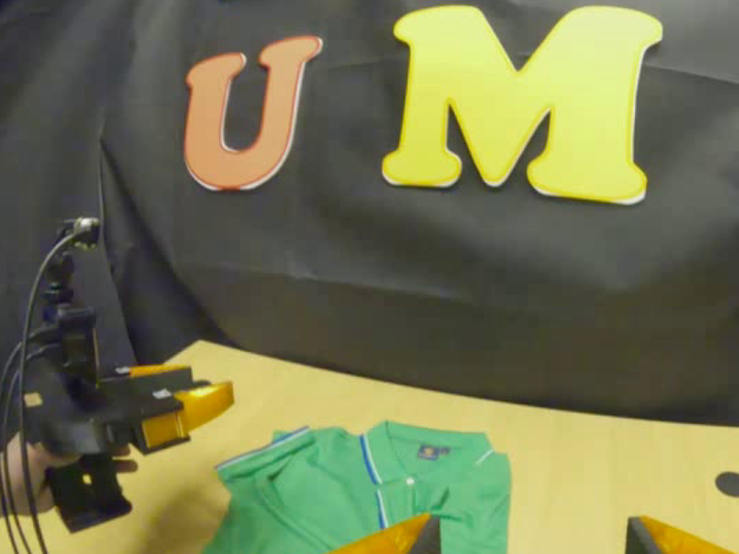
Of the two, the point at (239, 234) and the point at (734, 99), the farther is the point at (239, 234).
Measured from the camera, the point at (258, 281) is 30 in away.
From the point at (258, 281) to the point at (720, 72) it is 30 in.
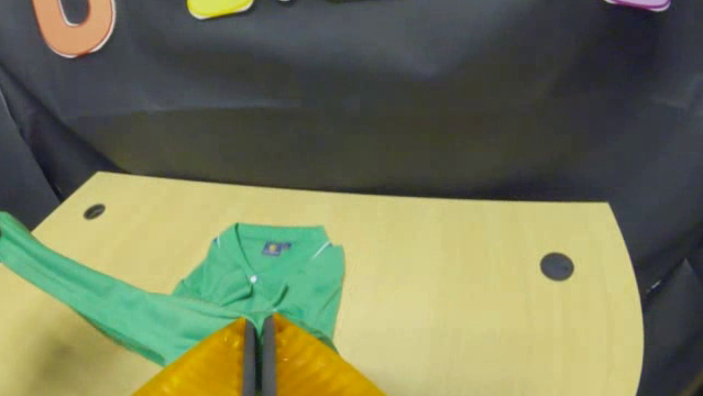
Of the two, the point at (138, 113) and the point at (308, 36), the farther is the point at (138, 113).
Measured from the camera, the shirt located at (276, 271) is 18 in away.
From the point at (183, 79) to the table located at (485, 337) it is 24 in.
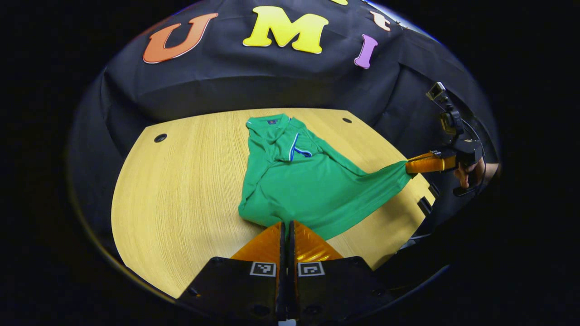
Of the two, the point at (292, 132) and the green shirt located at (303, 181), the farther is the point at (292, 132).
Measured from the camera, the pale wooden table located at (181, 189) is 10 in away.
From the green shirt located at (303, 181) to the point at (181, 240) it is 12 in.
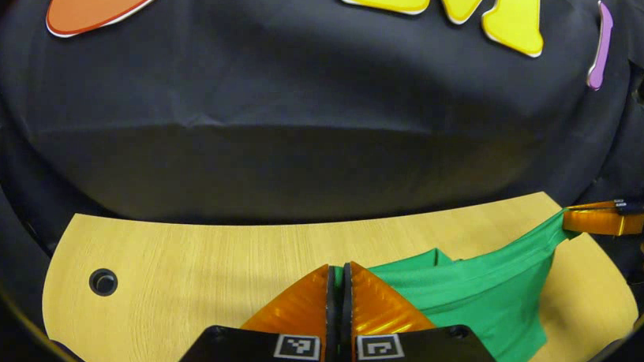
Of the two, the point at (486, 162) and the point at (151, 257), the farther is the point at (486, 162).
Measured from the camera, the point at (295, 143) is 11 in away.
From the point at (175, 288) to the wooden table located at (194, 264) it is 2 in.
